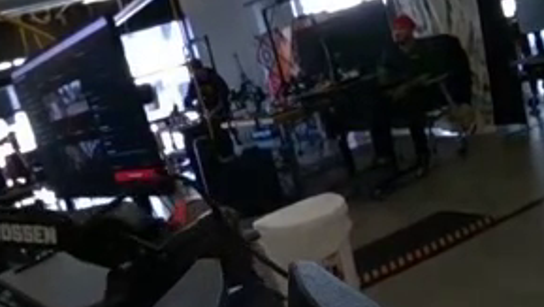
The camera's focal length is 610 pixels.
Relative to the camera, the point at column 324, row 147 is deeper than the point at column 535, row 225 by five feet.
The estimated distance from the point at column 324, row 147 to the point at column 486, row 206 is five feet.
distance from the point at column 426, row 210 to the point at column 275, row 108 is roughly five feet
Seen from the camera, the point at column 347, row 102 lies further off than the point at column 486, row 206 by about three feet.
Comparing the point at column 432, row 200 and the point at column 275, row 108, the smaller distance from the camera belongs to the point at column 432, row 200.
The point at column 426, row 210 is at a depth of fourteen feet.
